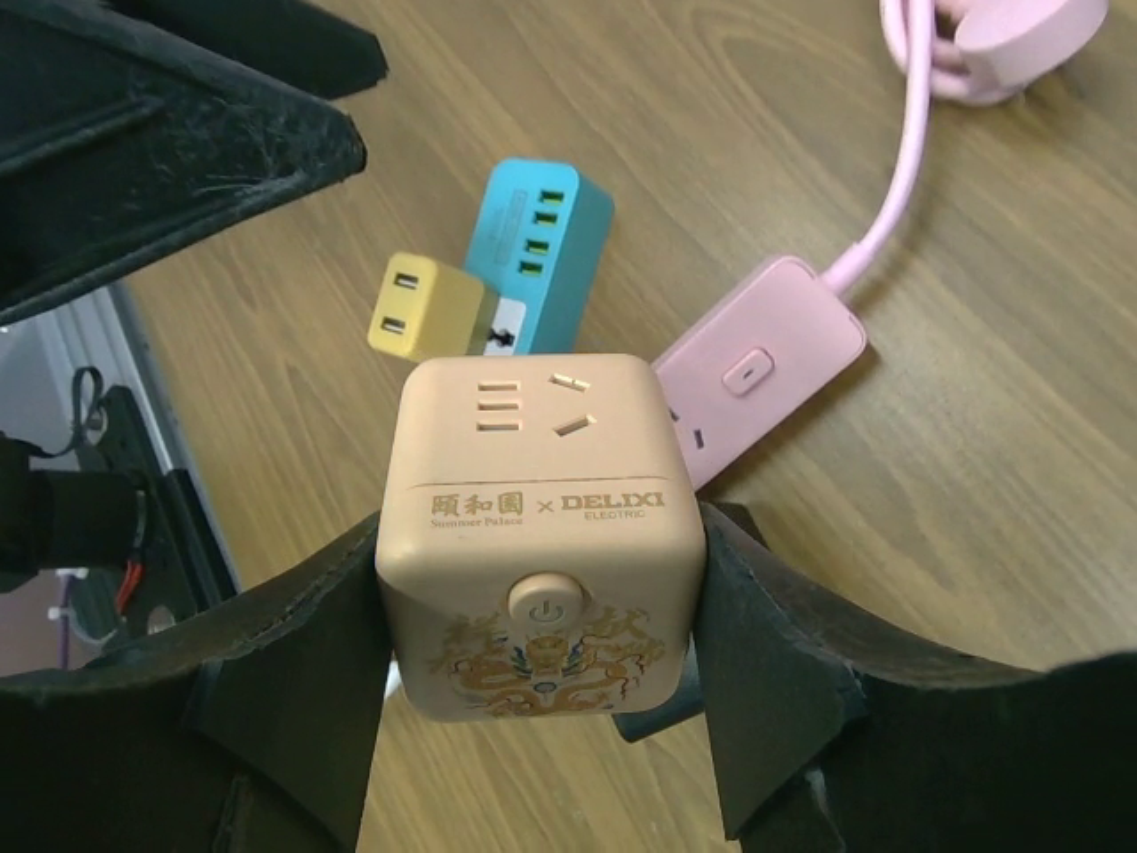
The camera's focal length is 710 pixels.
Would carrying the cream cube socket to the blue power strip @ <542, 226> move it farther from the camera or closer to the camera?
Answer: farther
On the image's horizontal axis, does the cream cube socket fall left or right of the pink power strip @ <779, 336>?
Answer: left
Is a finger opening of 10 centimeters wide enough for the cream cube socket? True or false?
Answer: true
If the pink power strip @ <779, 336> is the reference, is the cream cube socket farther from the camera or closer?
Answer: closer
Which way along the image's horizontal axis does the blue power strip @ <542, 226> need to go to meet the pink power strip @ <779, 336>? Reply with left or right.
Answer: right
